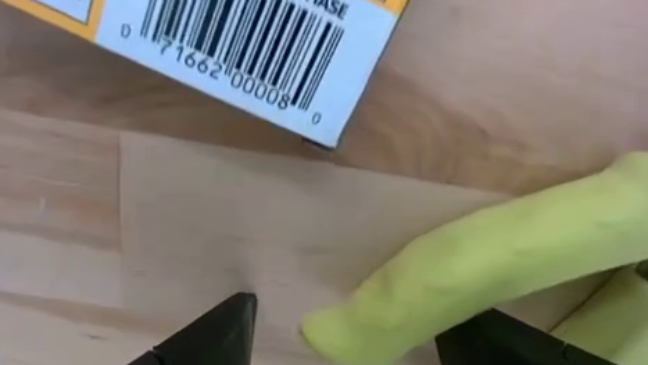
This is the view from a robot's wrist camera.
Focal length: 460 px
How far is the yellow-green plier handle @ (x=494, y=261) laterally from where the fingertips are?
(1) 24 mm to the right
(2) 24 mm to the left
(1)
